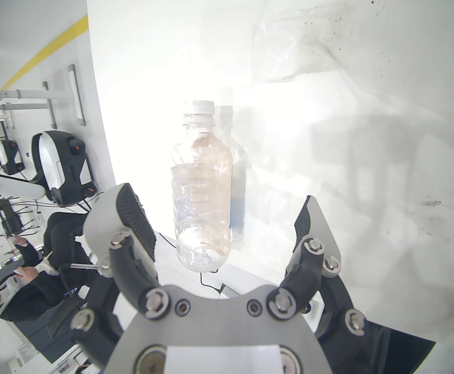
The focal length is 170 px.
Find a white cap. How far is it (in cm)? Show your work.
Pixel: (196, 107)
Endpoints: (185, 107), (214, 108)
Size in pixels = √((214 − 185)² + (108 − 107)²) = 29 px
Physical size ≈ 2.6 cm
Depth = focal length × physical size ÷ size in pixels = 170 × 2.6 ÷ 29 = 15.2 cm
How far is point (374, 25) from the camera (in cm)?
10.2
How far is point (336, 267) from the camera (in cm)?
7.8
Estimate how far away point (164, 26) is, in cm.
17.9
